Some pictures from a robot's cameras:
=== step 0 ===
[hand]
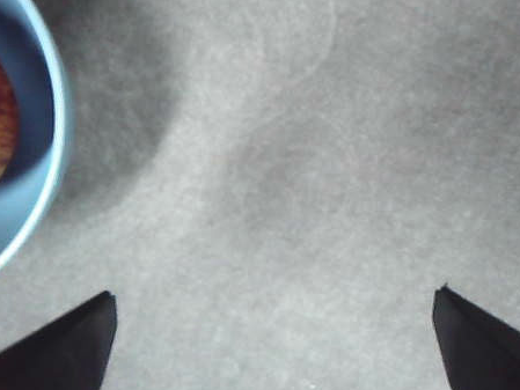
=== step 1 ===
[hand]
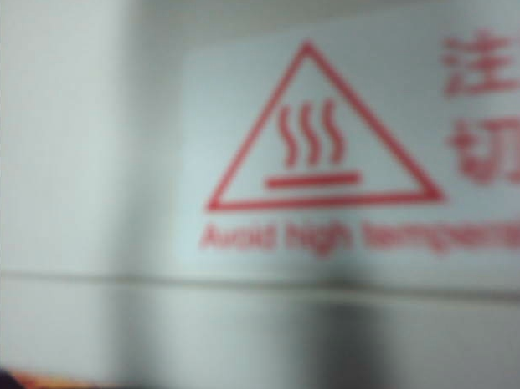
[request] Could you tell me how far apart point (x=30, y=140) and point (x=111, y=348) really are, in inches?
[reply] 1.6 inches
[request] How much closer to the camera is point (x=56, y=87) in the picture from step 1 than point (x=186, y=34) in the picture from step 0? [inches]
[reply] 5.3 inches
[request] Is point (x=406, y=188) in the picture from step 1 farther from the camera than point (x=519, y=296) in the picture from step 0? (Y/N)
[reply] N
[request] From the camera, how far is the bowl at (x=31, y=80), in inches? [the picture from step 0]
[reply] 7.7 inches
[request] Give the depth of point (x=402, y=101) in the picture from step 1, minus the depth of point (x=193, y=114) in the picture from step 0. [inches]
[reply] -6.4 inches
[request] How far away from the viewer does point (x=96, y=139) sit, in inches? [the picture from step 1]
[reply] 2.5 inches
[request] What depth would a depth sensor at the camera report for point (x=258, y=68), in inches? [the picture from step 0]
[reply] 8.1 inches
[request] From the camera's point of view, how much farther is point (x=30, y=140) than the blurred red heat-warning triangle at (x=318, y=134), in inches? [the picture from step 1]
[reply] 1.0 inches
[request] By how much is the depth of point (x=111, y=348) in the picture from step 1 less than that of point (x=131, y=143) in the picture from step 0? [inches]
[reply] 5.9 inches
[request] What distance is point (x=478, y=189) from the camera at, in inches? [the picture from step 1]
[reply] 1.5 inches
